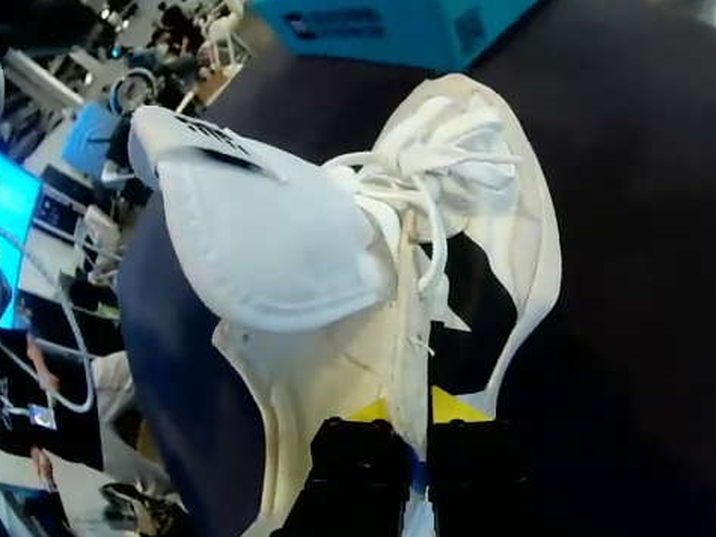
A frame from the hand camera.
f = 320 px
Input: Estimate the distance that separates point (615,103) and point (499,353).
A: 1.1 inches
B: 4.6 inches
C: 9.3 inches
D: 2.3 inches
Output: C: 9.3 inches
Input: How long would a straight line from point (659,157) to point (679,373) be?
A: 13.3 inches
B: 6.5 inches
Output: B: 6.5 inches
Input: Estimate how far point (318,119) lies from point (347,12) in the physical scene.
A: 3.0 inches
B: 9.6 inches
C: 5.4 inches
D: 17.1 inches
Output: C: 5.4 inches
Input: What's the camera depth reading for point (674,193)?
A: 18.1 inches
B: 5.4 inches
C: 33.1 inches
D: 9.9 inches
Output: B: 5.4 inches
